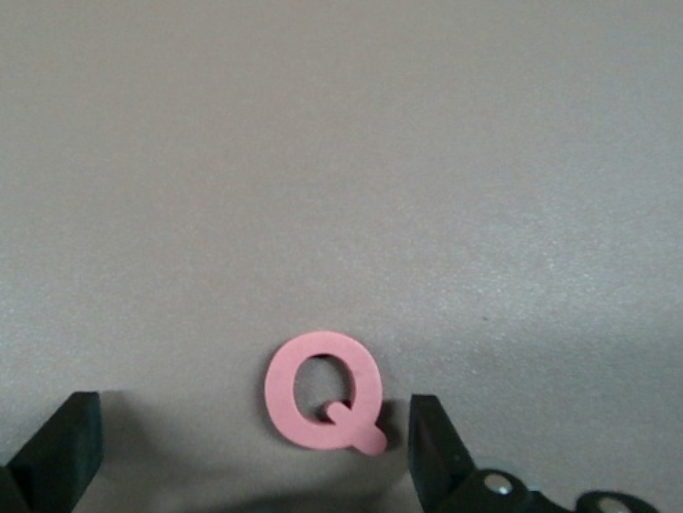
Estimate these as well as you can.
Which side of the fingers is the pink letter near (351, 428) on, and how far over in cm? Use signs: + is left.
-2.7
